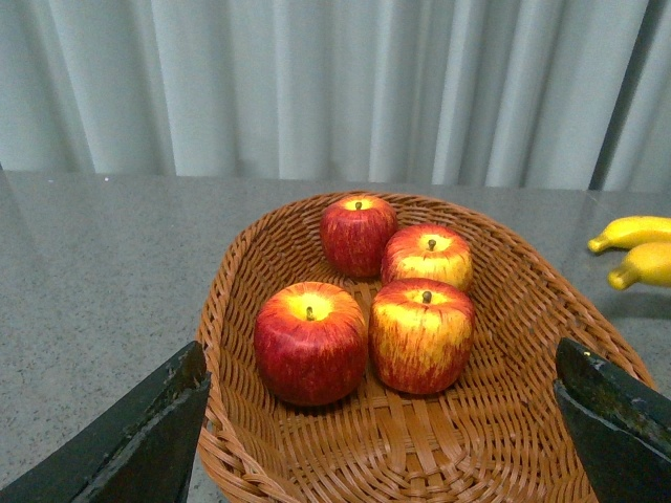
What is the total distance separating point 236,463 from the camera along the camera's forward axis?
0.539 ft

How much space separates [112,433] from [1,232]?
0.558 metres

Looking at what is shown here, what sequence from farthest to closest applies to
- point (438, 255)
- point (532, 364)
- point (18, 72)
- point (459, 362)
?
point (18, 72)
point (438, 255)
point (532, 364)
point (459, 362)

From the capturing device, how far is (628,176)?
2.111 ft

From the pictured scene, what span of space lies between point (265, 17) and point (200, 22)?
88mm

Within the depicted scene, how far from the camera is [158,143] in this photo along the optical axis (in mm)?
693

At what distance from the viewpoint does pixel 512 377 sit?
28.0 cm

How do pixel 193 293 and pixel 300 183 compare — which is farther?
pixel 300 183

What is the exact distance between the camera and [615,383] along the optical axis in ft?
0.260

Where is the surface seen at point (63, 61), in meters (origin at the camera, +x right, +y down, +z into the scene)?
(-0.395, -0.286, 0.602)

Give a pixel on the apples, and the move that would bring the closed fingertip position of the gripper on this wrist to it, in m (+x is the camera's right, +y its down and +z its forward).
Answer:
[421, 333], offset (0.041, 0.022, 0.139)

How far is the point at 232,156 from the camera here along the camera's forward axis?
0.679 m

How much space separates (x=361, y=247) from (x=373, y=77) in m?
0.348

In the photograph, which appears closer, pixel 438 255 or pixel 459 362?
pixel 459 362

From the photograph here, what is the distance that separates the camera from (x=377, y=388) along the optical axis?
10.58 inches

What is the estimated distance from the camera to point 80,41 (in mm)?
573

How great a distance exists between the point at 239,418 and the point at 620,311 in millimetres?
345

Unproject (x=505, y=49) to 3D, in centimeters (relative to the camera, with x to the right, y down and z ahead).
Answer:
(24.0, -29.4, 58.5)
